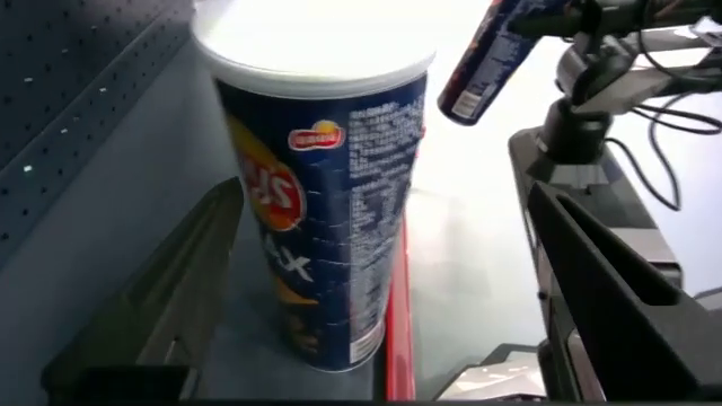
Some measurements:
camera to the blue can near (327, 203) distance pls
[cm] Leave out the unit.
13.1
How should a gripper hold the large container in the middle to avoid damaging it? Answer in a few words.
Gently by its sides, without crushing
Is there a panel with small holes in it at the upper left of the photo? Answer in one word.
Yes
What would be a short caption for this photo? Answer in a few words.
Gripper reaching for a snack canister
